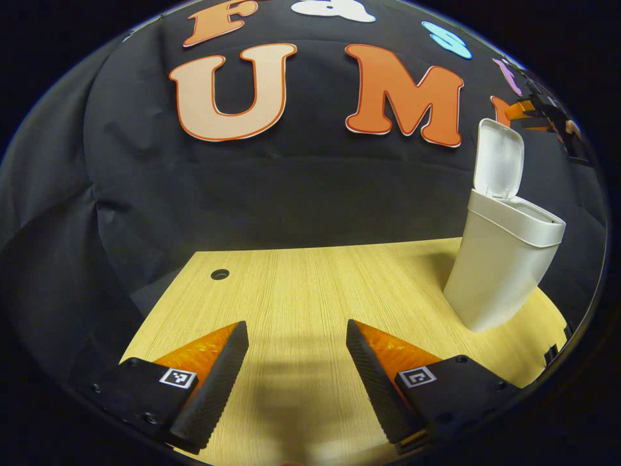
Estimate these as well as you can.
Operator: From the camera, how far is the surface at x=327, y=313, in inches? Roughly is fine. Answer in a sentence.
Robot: The surface at x=327, y=313 lies at roughly 16in from the camera.
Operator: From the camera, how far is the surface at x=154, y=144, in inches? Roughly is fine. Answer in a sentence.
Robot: The surface at x=154, y=144 lies at roughly 15in from the camera.
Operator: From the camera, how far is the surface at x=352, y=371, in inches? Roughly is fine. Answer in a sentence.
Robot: The surface at x=352, y=371 lies at roughly 11in from the camera.
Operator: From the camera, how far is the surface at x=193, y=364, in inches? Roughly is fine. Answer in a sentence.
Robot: The surface at x=193, y=364 lies at roughly 3in from the camera.
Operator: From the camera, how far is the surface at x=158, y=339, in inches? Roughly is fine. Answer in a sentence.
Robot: The surface at x=158, y=339 lies at roughly 12in from the camera.
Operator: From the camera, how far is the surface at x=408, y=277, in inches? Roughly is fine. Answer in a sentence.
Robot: The surface at x=408, y=277 lies at roughly 20in from the camera.
